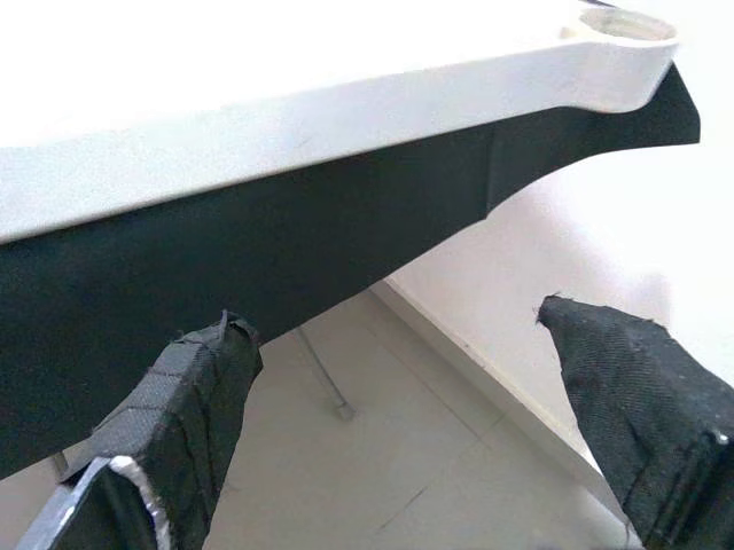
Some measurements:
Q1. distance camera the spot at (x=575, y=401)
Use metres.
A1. 0.090 metres

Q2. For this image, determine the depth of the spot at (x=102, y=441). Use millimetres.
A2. 62 millimetres

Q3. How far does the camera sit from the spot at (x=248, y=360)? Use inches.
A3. 3.9 inches

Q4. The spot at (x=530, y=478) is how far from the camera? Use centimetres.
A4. 83.0 centimetres

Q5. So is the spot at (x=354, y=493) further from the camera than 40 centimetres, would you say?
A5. yes

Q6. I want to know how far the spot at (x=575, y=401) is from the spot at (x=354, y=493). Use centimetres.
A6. 80.1 centimetres

